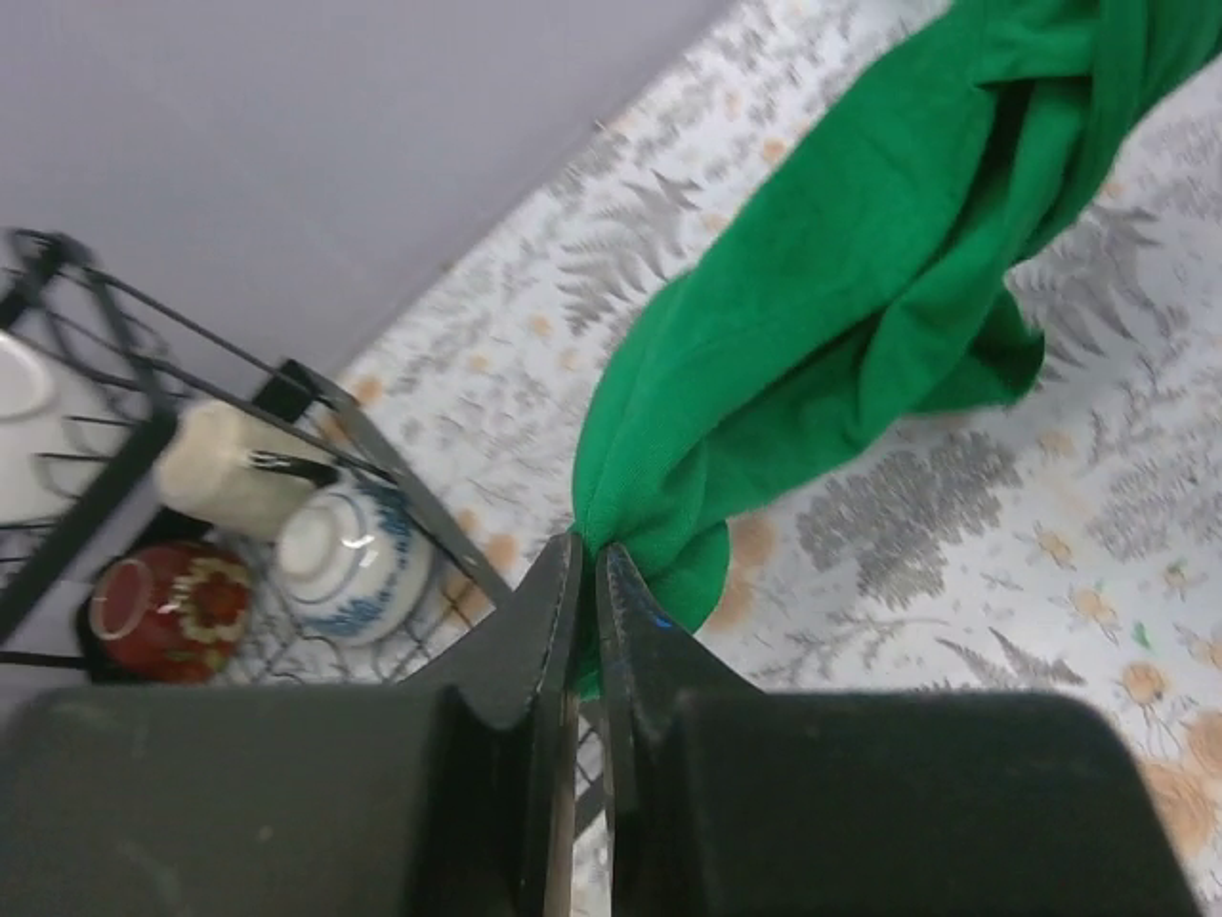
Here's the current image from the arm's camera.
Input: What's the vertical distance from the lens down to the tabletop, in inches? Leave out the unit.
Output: 18.1
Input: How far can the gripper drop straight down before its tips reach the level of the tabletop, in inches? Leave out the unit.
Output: 12.8
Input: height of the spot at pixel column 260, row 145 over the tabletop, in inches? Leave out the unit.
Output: 6.7
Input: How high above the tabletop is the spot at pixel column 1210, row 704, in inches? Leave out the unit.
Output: 0.0
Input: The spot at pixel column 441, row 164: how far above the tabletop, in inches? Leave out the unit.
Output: 2.5
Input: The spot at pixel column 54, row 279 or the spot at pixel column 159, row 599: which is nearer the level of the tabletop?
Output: spot at pixel column 159, row 599
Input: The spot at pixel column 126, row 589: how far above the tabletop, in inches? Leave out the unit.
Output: 3.2
